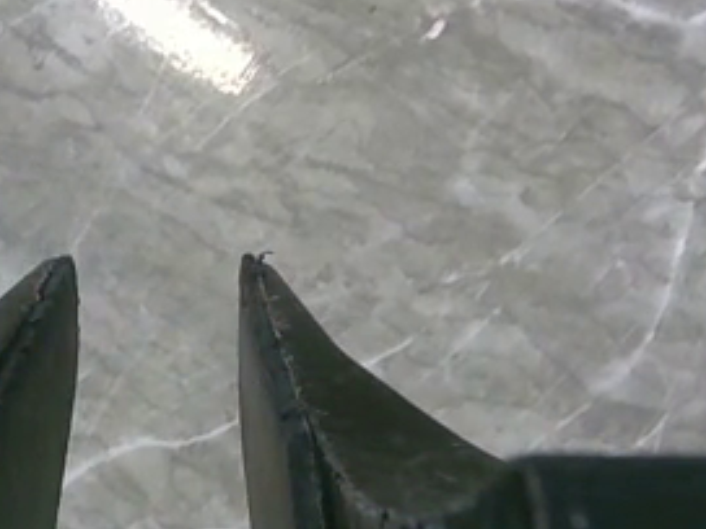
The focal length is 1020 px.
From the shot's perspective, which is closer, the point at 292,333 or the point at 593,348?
the point at 292,333

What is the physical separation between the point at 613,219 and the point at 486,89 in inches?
2.18

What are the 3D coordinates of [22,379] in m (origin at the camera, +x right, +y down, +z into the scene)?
(-0.036, 0.013, 0.107)

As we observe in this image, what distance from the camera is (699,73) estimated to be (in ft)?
1.086

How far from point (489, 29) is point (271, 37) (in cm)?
7.0

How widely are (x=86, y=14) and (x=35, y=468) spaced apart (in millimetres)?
250

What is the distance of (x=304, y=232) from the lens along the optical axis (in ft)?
1.081

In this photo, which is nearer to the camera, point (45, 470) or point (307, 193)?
point (45, 470)

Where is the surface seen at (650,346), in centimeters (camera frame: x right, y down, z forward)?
(8.7, 2.3, 32.6)

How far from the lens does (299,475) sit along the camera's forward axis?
81 mm

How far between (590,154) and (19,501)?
0.833 feet

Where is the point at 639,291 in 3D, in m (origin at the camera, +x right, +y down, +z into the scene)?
(0.085, 0.007, 0.327)

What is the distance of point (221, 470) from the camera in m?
0.325

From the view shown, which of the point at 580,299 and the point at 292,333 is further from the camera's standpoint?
the point at 580,299

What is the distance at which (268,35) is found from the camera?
33.4 centimetres

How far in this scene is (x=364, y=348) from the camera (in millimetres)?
327

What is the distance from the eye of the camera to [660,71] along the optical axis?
1.087ft

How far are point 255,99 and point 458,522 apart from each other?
299mm

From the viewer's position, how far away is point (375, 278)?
0.328 metres

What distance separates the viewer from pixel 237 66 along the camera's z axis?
1.094 feet

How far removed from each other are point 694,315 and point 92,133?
196 millimetres
